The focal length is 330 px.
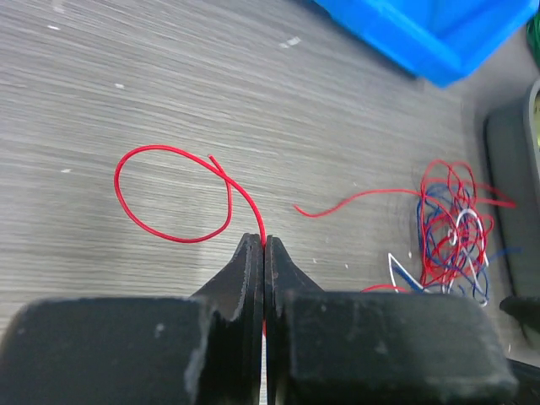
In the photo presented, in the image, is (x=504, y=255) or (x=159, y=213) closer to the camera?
(x=159, y=213)

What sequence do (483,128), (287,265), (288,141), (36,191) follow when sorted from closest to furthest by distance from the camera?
(287,265)
(36,191)
(288,141)
(483,128)

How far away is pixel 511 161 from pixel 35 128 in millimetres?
454

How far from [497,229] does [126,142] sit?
419 millimetres

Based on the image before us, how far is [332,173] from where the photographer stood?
1.018 ft

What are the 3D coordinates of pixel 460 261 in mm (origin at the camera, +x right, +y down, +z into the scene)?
(209, 63, 363)

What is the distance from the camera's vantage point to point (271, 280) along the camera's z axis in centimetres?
9.6

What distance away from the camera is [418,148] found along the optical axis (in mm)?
360

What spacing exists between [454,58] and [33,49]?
351 millimetres

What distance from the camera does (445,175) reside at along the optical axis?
373 millimetres

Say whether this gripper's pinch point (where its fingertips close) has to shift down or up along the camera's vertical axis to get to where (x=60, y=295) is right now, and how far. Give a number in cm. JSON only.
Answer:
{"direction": "down", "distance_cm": 4.1}

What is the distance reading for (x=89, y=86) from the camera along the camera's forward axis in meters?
0.23

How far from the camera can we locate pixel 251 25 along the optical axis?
0.960ft

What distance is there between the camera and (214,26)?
278 mm

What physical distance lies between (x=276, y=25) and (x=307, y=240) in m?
0.20

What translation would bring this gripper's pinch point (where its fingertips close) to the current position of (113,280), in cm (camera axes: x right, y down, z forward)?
(-10.5, 3.4, 7.7)

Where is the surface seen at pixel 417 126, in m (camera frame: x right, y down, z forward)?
(0.161, -0.085, 0.363)

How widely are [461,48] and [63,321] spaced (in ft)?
1.31

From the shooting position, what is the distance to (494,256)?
39.1 centimetres

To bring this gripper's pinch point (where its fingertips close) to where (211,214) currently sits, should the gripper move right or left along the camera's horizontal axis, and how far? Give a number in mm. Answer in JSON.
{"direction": "left", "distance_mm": 43}

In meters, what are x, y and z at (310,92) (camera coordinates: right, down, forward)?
(0.038, -0.105, 0.311)

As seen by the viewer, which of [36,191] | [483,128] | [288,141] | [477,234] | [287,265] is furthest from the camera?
[483,128]

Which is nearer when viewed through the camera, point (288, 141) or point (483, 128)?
point (288, 141)

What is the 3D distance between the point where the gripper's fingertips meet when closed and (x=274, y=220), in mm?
131

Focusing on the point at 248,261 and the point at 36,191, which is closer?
the point at 248,261

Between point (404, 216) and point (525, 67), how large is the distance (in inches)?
12.96

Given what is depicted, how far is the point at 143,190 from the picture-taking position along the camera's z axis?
24.1cm
